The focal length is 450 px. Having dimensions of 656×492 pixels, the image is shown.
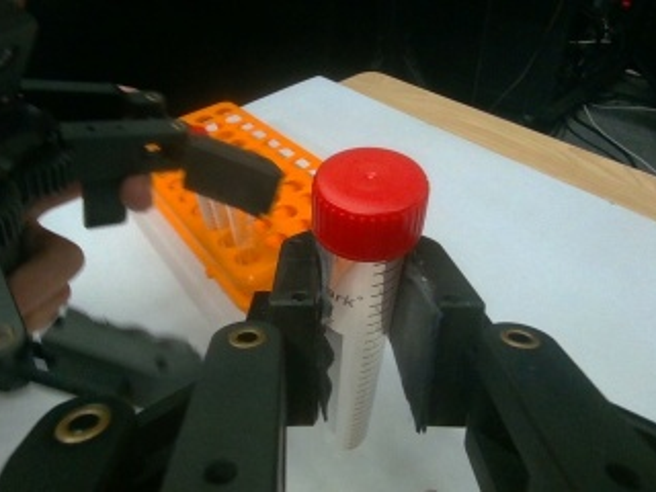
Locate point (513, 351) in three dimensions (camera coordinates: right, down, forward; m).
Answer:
(0.027, 0.016, 0.067)

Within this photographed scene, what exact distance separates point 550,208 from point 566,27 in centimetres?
129.7

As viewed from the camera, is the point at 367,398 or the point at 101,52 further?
the point at 101,52

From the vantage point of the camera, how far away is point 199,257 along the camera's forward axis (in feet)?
1.103

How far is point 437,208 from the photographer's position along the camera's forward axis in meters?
0.389

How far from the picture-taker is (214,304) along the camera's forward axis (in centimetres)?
32.4

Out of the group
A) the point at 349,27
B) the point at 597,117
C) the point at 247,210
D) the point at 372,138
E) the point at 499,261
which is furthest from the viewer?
the point at 597,117

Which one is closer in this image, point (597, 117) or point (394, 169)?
point (394, 169)

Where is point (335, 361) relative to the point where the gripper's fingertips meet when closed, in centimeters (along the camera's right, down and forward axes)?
(-0.3, 1.8, -2.0)

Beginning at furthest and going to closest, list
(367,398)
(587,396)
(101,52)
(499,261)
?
(101,52) → (499,261) → (367,398) → (587,396)

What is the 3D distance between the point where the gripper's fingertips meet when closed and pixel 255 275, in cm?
17.3

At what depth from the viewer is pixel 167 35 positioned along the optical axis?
3.405ft

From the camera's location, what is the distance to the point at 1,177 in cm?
13.8

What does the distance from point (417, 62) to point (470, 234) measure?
1391 mm

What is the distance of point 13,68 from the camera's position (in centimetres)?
14.9

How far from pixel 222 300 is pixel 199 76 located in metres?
0.988

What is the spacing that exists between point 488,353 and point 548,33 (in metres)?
1.579

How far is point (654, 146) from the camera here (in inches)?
61.08

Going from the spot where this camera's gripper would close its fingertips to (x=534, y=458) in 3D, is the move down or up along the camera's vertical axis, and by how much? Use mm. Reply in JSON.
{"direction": "down", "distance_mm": 18}

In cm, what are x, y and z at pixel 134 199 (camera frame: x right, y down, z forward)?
(-7.9, -1.9, 17.9)

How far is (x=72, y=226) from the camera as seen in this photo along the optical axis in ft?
1.322

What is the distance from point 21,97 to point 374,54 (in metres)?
1.625

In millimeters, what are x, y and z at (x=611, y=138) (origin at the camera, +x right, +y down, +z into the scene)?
(1011, -384, 1612)

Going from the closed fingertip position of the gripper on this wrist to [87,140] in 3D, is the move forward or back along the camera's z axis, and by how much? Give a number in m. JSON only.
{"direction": "forward", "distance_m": 0.044}

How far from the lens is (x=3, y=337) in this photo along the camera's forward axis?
0.350 feet

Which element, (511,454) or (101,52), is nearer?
(511,454)

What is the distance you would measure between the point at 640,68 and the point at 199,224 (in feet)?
6.742
